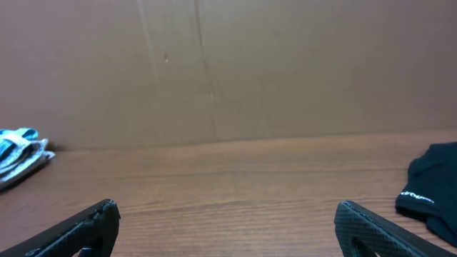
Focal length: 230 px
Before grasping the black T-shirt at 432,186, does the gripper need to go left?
No
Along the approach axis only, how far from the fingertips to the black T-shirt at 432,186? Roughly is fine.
21 cm or so.
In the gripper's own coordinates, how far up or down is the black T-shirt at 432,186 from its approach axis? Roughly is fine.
You'd move 16 cm down.
